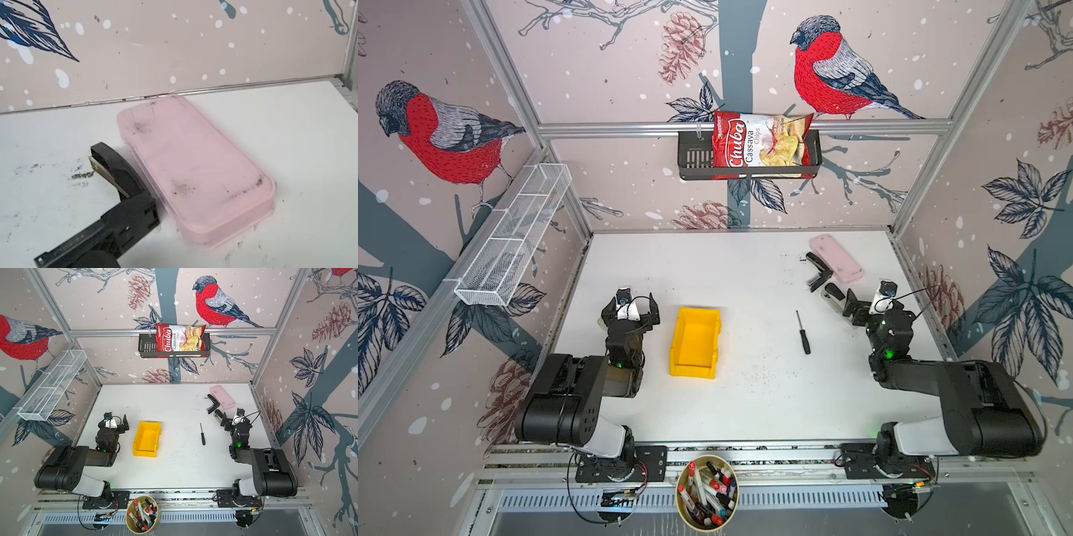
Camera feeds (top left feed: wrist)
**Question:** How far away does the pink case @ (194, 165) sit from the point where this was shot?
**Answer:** 29.3cm

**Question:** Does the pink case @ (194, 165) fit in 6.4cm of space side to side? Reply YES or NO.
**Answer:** NO

